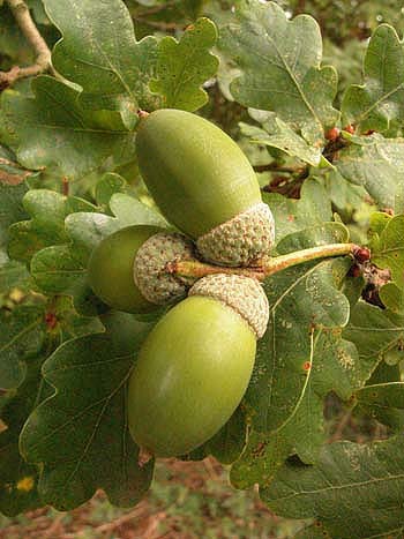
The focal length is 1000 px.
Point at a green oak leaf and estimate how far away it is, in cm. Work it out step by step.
Pixel: (294, 329)
Edge pixels: (262, 431), (324, 225)
Span in pixels = sqrt((324 - 262)**2 + (431 - 225)**2) = 215 px
Real span ~ 3.8 cm
Depth = focal length * real span / span in pixels = 1000 * 3.8 / 215 = 17.7 cm
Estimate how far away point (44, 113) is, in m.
0.21
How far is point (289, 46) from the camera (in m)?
0.21
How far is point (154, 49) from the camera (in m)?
0.20
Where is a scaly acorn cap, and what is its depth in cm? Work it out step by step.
Pixel: (237, 298)
Edge pixels: (203, 277), (268, 316)
Span in pixels = sqrt((268 - 203)**2 + (316 - 277)**2) = 76 px
Real span ~ 1.2 cm
Depth = focal length * real span / span in pixels = 1000 * 1.2 / 76 = 15.8 cm
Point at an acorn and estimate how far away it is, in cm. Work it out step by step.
Pixel: (195, 366)
Edge pixels: (147, 451), (244, 276)
Span in pixels = sqrt((244 - 147)**2 + (451 - 276)**2) = 200 px
Real span ~ 3.0 cm
Depth = focal length * real span / span in pixels = 1000 * 3.0 / 200 = 15.0 cm
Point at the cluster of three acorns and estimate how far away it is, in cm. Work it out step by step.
Pixel: (214, 304)
Edge pixels: (182, 453), (196, 117)
Span in pixels = sqrt((196 - 182)**2 + (453 - 117)**2) = 336 px
Real span ~ 5.3 cm
Depth = focal length * real span / span in pixels = 1000 * 5.3 / 336 = 15.8 cm
